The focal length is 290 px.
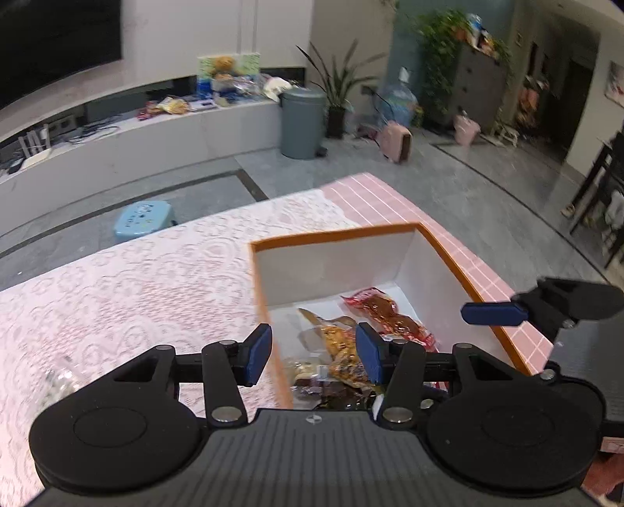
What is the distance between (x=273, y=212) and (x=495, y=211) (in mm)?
1480

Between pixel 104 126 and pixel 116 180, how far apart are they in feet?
1.125

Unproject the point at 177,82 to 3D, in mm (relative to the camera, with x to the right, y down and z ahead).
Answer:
(-786, -1041, 1331)

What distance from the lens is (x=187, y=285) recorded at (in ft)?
1.245

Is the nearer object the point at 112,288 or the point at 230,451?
the point at 230,451

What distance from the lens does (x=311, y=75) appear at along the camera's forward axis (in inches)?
65.82

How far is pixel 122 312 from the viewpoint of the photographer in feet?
1.091

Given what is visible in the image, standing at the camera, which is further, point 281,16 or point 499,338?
point 281,16

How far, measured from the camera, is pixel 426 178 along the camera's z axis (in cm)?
159.6

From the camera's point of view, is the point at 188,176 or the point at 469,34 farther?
the point at 469,34

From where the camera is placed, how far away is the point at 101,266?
0.385 m

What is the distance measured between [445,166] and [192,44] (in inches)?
69.65

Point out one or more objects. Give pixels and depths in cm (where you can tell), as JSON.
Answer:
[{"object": "lace tablecloth", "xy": [135, 280]}, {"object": "orange-rimmed box", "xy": [426, 273], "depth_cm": 35.0}]

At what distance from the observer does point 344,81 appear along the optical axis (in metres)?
1.612

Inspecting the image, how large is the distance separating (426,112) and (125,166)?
239.9cm

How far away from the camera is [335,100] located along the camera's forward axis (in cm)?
172.8

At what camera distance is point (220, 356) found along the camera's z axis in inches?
3.57

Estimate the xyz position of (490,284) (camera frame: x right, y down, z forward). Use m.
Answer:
(0.313, 0.041, 0.441)
